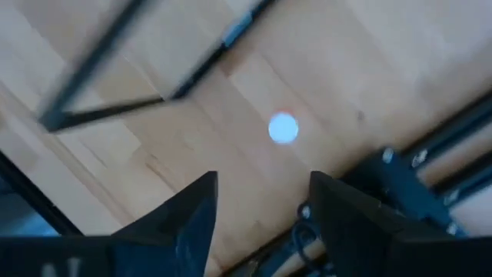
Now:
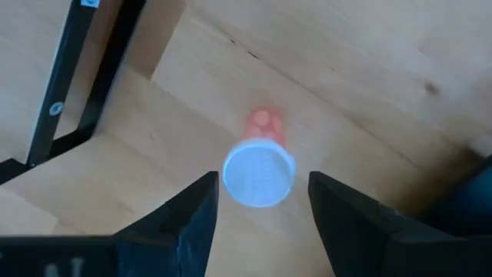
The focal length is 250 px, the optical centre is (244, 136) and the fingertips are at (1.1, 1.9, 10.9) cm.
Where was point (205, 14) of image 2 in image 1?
[268, 57]
